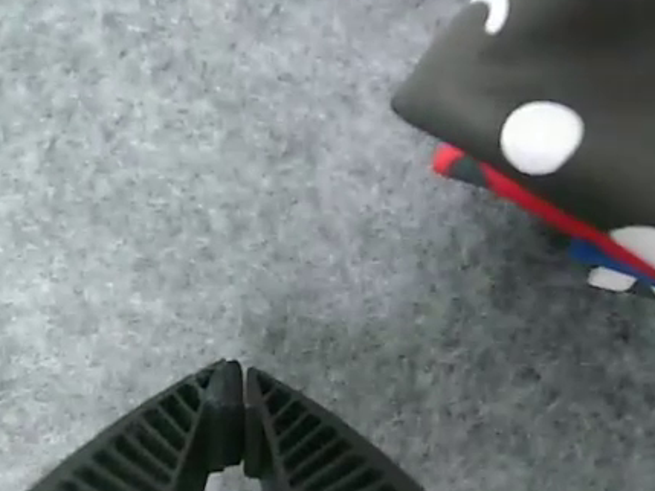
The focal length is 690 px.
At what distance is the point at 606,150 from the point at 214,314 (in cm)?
8.1

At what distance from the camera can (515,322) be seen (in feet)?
0.46

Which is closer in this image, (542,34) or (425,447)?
(542,34)

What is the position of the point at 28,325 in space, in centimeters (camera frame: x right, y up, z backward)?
(-6.1, -1.6, -13.7)

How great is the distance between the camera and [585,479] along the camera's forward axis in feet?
0.45

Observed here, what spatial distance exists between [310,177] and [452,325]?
0.137 feet

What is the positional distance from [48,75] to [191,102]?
0.102 feet

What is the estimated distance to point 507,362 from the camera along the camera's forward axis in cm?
13.9

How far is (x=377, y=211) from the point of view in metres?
0.14

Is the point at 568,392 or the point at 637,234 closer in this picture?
the point at 637,234

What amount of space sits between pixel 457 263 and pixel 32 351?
0.09 m

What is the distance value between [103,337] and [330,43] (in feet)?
0.25

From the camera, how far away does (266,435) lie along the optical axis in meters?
0.11

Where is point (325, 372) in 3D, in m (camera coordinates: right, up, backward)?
(0.000, -0.026, -0.137)

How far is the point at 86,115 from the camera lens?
0.14 m

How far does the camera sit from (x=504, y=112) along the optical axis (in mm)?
94

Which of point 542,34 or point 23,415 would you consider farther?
point 23,415

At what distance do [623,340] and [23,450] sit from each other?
122mm

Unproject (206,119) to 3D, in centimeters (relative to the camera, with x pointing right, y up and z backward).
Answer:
(-2.5, 2.6, -14.4)

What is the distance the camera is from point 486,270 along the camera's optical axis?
0.463 feet

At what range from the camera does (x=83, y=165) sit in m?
0.14
